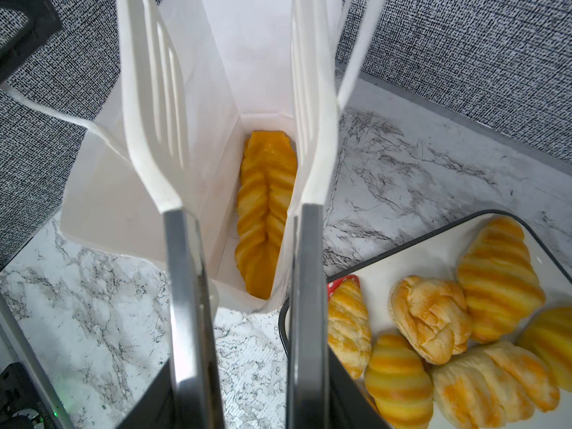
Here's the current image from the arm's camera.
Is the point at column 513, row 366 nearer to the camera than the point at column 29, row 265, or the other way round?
point at column 513, row 366
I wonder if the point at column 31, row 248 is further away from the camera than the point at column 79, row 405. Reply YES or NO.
YES
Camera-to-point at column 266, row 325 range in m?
0.347
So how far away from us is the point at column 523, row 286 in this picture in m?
0.309
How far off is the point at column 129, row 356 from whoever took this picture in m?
0.338
